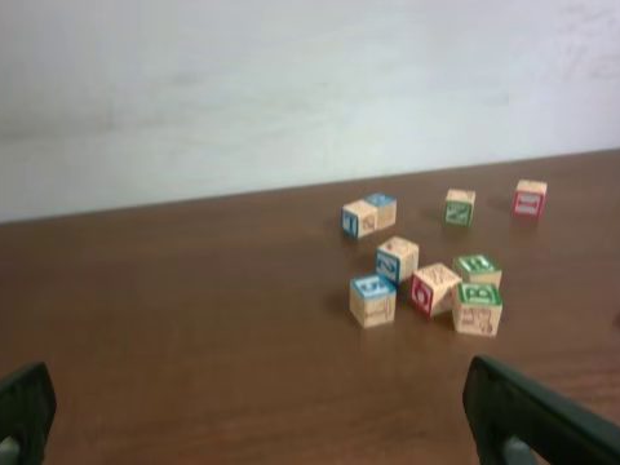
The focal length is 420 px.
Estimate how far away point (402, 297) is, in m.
0.391
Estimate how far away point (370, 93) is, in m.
0.589
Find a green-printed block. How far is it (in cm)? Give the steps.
Pixel: (477, 295)
Edges: (459, 294), (500, 294)
Span in pixels = 500 - 459 = 41 px
Actual span ~ 3.2 cm
Distance from the camera = focal length * actual span / span in pixels = 420 * 3.2 / 41 = 32.8 cm
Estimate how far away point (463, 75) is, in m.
0.588
